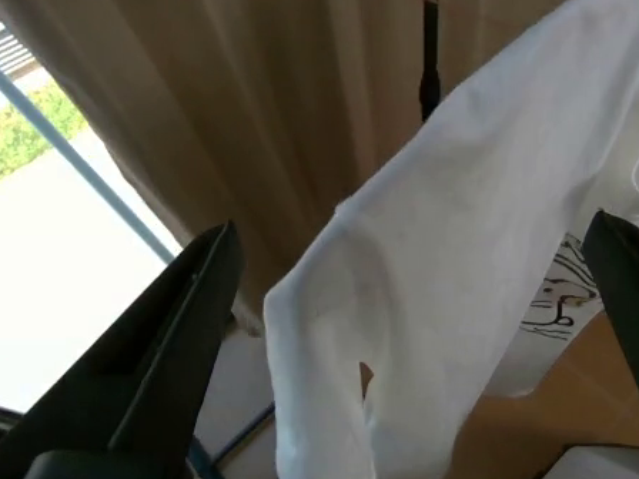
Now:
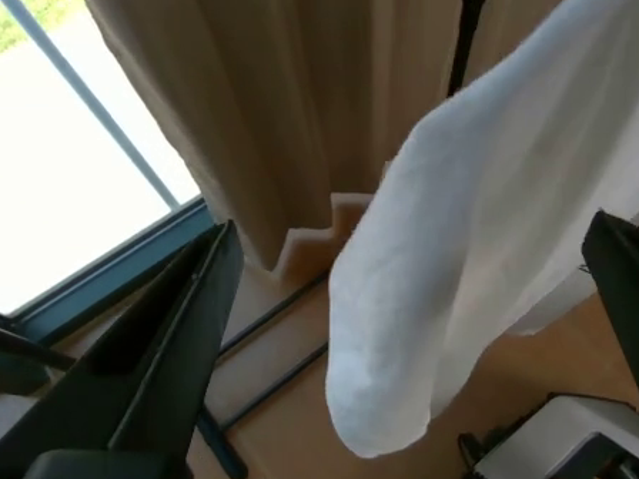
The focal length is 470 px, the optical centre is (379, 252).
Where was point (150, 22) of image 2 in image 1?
[155, 130]
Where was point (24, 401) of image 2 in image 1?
out of view
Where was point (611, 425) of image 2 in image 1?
[630, 473]
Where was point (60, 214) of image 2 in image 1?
[82, 299]
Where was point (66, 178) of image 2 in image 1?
[87, 266]
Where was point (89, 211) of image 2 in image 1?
[108, 294]
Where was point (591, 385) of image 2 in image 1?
[609, 431]
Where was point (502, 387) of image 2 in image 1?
[519, 438]
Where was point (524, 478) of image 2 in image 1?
out of view
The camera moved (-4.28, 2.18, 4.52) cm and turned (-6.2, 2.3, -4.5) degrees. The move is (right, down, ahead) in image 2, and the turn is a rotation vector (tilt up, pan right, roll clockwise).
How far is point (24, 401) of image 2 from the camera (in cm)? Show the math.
Match in image 1: out of view, so can't triangulate
Depth ~ 120.7 cm
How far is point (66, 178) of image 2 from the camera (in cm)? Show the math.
Match in image 1: (87, 266)
Lens distortion: small
With the camera's turn undone = (87, 266) rotated by (6.2, -2.3, 4.5) degrees = (60, 190)
Shift in y = 190 - 178 = 12 px
Pixels from centre = 190 - 252 = -62 px
Depth = (focal length * move down - pixels from centre * move ahead) / shift = (470 * 2.18 - (-62) * 4.52) / 12 = (1024.6 - (-280.24)) / 12 = 1304.84 / 12 = 108.7 cm
